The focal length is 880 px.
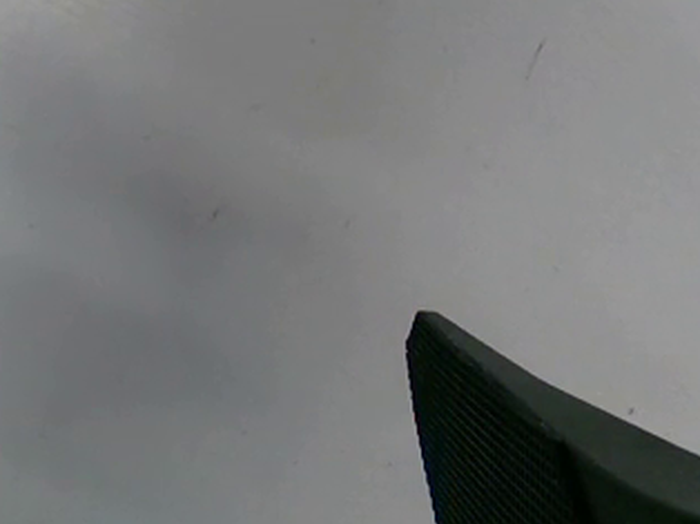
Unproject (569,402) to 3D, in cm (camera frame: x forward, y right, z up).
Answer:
(10.7, 2.5, -1.6)

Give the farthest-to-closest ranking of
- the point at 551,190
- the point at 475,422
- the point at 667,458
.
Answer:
the point at 551,190, the point at 475,422, the point at 667,458

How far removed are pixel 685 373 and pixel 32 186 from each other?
0.939 feet

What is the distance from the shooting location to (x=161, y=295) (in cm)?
31.1

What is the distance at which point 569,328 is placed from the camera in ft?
1.23

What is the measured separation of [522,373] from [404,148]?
8.70 inches

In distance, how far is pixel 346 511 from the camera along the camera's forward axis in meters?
0.36

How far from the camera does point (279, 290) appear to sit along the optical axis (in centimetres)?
32.6

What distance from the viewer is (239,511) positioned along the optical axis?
13.63 inches

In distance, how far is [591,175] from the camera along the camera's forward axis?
35.9 cm

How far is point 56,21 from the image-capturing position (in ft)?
0.89

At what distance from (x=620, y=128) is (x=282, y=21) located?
0.14 metres

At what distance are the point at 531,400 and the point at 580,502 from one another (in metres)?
0.02

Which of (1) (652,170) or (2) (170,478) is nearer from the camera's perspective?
(2) (170,478)

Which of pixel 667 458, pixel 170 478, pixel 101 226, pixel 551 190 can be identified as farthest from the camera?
pixel 551 190

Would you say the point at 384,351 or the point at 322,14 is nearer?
the point at 322,14

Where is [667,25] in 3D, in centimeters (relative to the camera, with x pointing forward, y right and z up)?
(35.3, 12.1, 9.2)

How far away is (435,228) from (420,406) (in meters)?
0.20

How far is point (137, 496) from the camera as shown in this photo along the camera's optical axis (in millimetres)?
329

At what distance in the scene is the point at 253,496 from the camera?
0.35 metres

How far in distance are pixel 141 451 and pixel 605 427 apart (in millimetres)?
253

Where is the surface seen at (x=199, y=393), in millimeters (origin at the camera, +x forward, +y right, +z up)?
(326, -57, -49)

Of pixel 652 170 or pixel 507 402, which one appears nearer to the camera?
pixel 507 402
